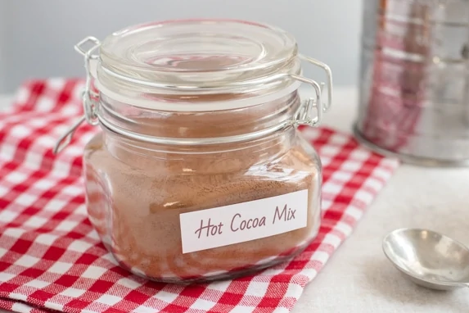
In the real world, how long is the glass jar lid at pixel (196,70)? [centimeters] Just the number.
10.5
how big is the brown powder in jar at pixel (194,185) lengthwise
[centimeters] Just the number.
9.9
What gripper opening do I need for the glass jar at pixel (200,147)? [centimeters] Just the number.
11.1
Can you measure the metal measuring spoon at pixel (464,271) to the metal wire bail clasp at pixel (86,93)? [centimeters] Just the number.
18.9
